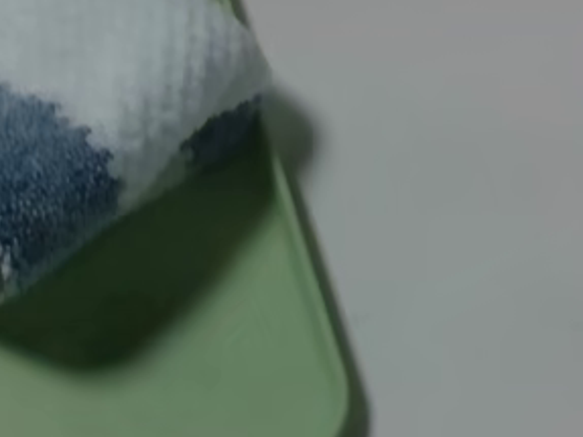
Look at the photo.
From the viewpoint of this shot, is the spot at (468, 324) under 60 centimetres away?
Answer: yep
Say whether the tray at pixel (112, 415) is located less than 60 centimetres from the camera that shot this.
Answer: yep
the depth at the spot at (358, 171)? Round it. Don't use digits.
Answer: forty-three centimetres
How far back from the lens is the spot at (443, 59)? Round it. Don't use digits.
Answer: forty-six centimetres
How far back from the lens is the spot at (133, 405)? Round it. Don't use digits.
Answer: thirty-eight centimetres
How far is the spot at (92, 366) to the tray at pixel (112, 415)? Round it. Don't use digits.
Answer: two centimetres
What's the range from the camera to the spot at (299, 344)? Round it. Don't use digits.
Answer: thirty-nine centimetres
